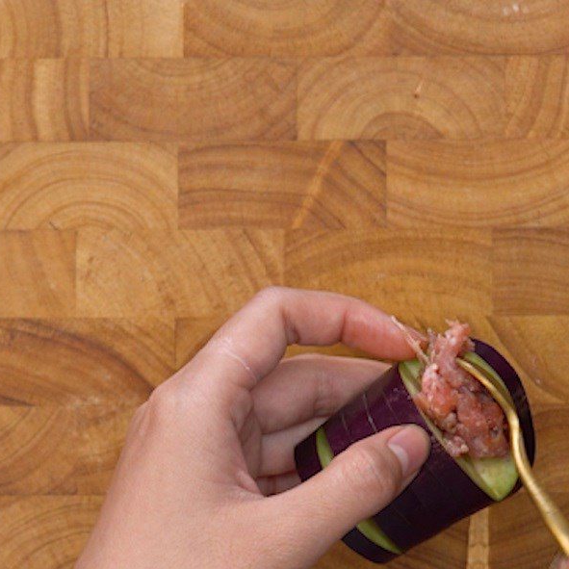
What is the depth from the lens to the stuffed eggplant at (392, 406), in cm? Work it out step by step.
Opposite edges: (301, 480), (511, 365)
True size across the view ≈ 7.9 cm
Size in the image = √((511 − 301)² + (480 − 365)²) = 239 px
Focal length ≈ 2010 px
Distance from the camera = focal length × true size / size in the image = 2010 × 7.9 / 239 = 66.4 cm
